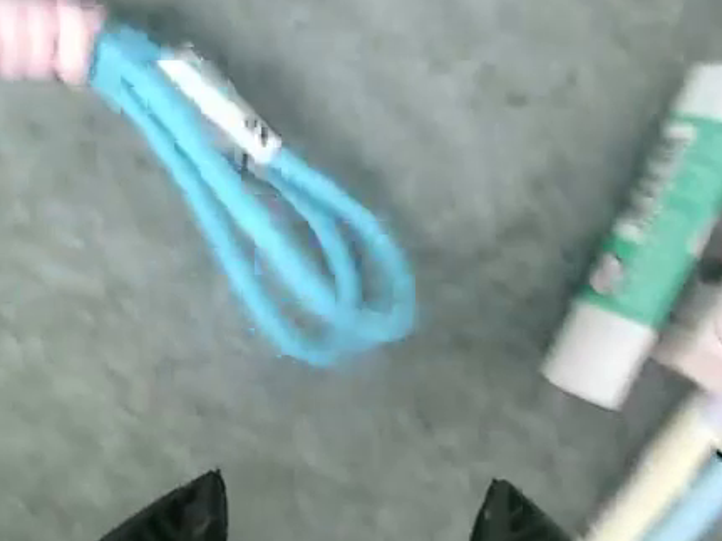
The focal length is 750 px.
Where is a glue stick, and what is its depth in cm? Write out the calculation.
Pixel: (659, 231)
Edges: (623, 212), (703, 251)
Span in the image = sqrt((703 - 623)**2 + (251 - 212)**2) = 89 px
True span ~ 2.1 cm
Distance from the camera = focal length * true span / span in the image = 750 * 2.1 / 89 = 17.7 cm
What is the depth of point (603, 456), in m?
0.213
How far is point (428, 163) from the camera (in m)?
0.187
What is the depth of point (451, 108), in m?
0.184
